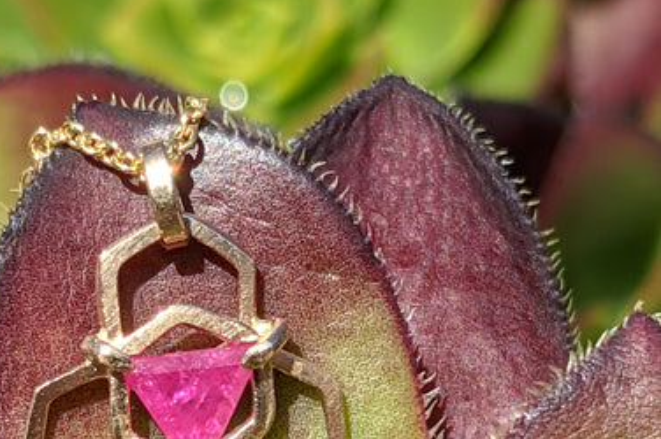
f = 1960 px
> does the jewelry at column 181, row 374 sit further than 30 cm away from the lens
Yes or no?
no
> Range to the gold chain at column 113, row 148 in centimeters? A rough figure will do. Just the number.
11
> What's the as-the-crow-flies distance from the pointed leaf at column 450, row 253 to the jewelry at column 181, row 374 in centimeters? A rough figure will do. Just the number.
2
